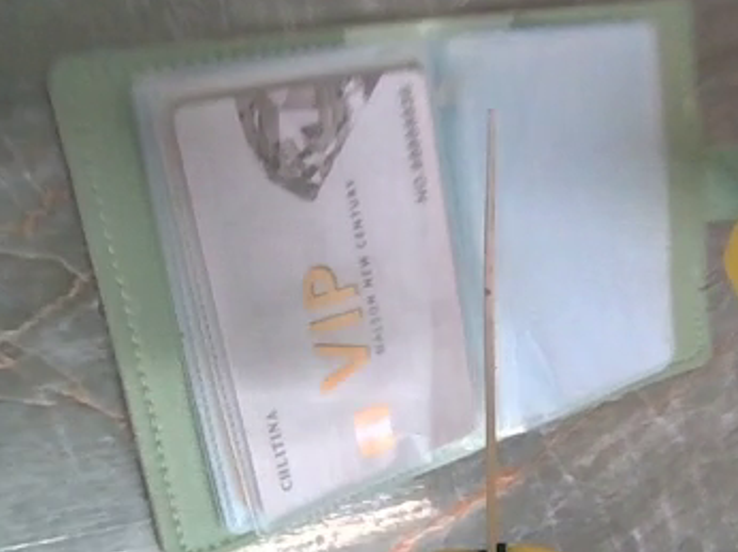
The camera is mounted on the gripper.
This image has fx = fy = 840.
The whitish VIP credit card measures 54 millimetres across.
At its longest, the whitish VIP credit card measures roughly 86 millimetres.
